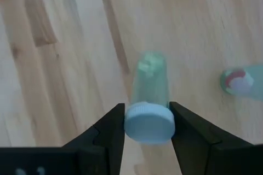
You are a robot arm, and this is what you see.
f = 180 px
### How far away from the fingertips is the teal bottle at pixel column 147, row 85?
1.7 cm

